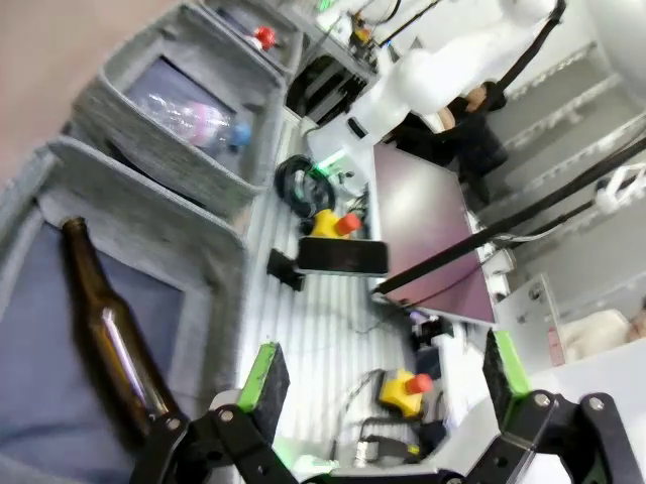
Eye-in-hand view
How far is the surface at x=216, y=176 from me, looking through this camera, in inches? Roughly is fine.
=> around 14 in
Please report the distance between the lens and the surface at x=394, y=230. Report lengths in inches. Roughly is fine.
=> around 37 in
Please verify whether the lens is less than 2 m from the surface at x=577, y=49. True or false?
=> false
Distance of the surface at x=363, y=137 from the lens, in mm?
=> around 838 mm
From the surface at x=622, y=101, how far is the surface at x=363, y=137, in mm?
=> around 3094 mm
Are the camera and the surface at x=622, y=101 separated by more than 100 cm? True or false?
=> true
